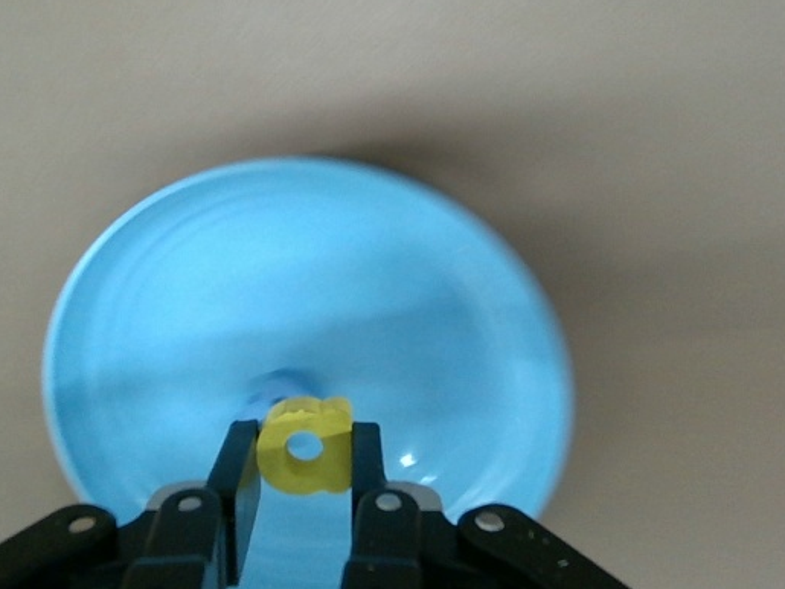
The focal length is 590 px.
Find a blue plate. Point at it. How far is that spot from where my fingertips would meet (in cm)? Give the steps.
Where the fingertips would meet: at (302, 456), depth ≈ 16.4 cm
Blue plate: at (262, 280), depth ≈ 22.7 cm
Forward = object depth - fingertip depth = 22.7 - 16.4 = 6.3 cm
Right of the fingertips ≈ -1.9 cm
Down from the fingertips ≈ -4.4 cm
Straight-line distance = sqrt(forward^2 + right^2 + down^2) = sqrt(6.3^2 + (-1.9)^2 + (-4.4)^2) = 7.9 cm
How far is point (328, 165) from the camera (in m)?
0.195
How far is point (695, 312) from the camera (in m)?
0.226
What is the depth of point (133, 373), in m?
0.238
